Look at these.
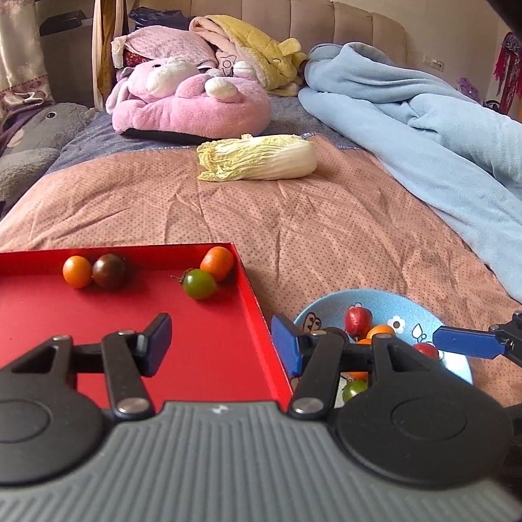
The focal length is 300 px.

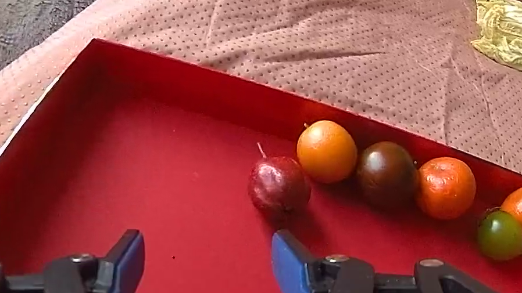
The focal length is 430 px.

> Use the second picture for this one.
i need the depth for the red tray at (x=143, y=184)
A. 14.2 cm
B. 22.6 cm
B. 22.6 cm
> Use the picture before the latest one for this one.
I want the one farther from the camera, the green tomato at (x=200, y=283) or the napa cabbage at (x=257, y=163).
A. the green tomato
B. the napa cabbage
B. the napa cabbage
